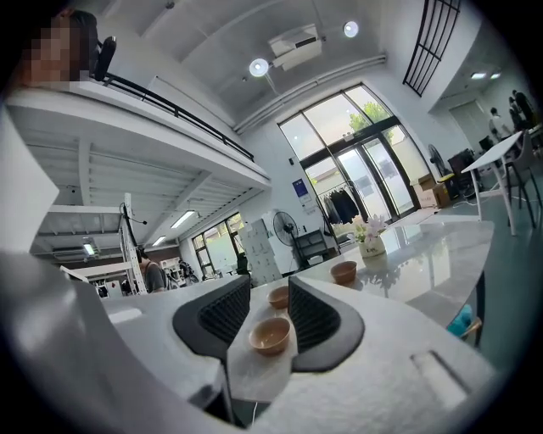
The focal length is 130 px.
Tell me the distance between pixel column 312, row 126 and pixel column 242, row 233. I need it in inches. ~157.8 inches.
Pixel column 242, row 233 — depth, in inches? ~146.6 inches.
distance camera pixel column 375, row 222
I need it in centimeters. ~46.9 centimeters.
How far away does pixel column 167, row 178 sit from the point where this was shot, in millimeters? ~2009 millimeters.
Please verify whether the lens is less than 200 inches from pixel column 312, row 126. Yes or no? Yes.
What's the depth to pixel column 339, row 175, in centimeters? ~321.9 centimeters.
